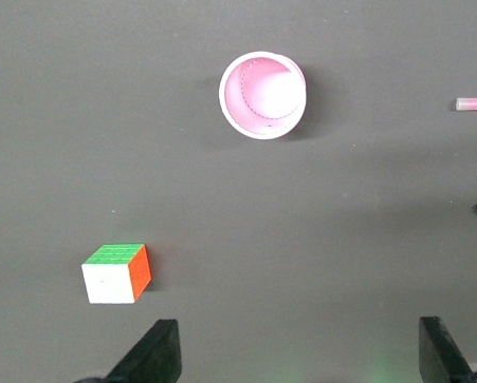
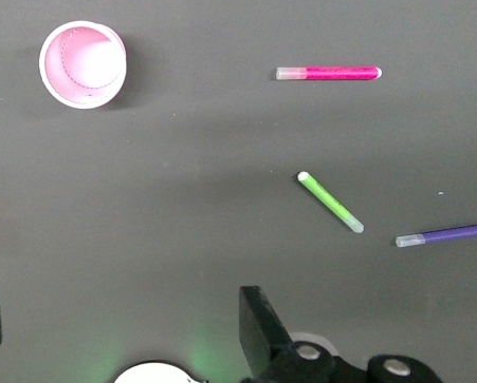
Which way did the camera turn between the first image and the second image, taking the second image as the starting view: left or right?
left

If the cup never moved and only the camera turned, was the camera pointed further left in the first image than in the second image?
yes

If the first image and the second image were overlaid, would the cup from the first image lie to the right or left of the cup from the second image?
right

